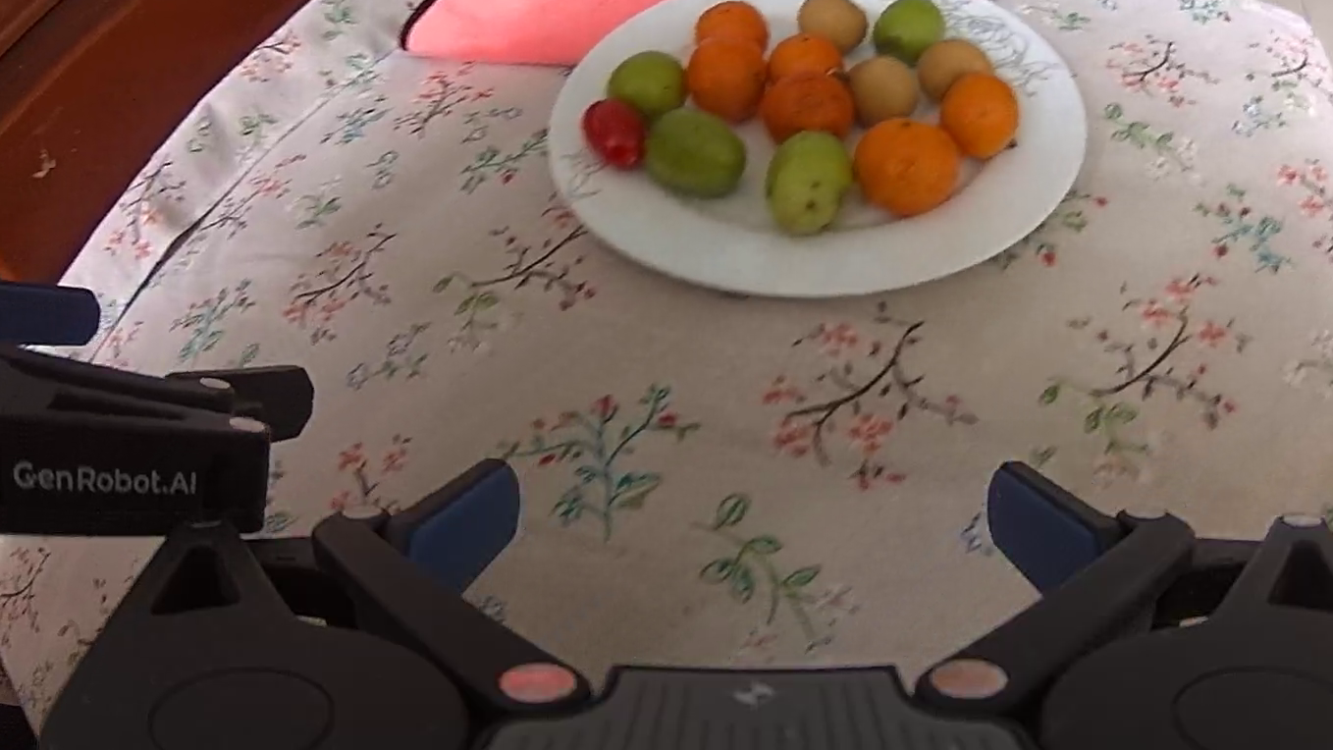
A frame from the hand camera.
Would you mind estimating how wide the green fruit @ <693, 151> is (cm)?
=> 3.5 centimetres
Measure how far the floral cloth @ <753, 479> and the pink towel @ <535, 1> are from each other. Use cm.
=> 27.0 centimetres
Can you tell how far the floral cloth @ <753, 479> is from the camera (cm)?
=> 19.0 centimetres
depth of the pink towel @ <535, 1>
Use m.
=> 0.338 metres
